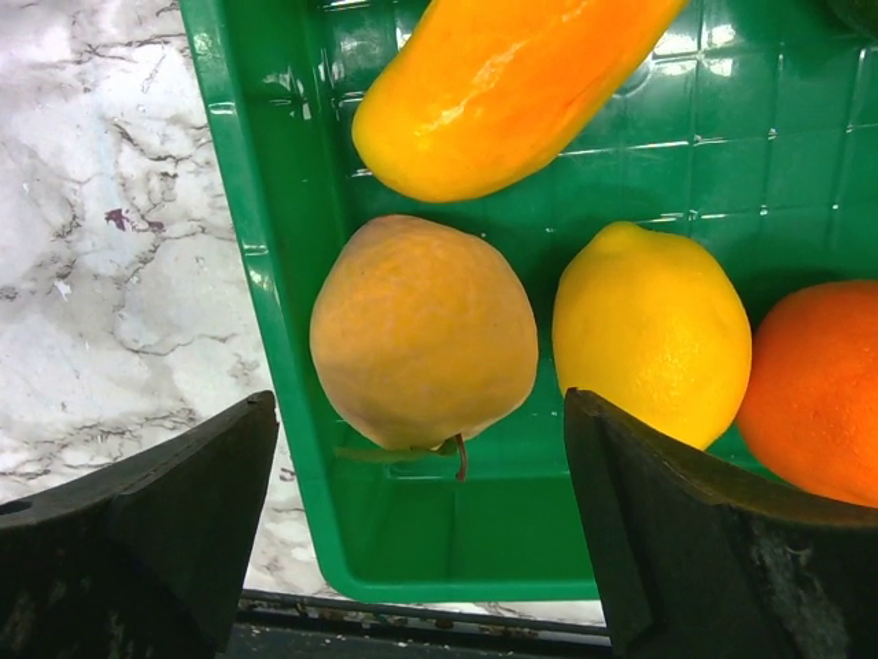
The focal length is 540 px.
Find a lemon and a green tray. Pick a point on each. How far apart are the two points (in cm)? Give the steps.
Lemon: at (650, 326), depth: about 16.3 cm
Green tray: at (736, 144), depth: about 19.1 cm
Offset across the image: about 7.8 cm
Depth offset = 19.1 - 16.3 = 2.8 cm
Straight-line distance = sqrt(offset across the image^2 + depth offset^2) = sqrt(7.8^2 + 2.8^2) = 8.3 cm
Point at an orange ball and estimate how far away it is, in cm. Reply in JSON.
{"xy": [810, 408], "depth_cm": 16.3}
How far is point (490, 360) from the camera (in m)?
0.157
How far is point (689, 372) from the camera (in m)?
0.161
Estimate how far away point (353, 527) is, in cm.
21.2
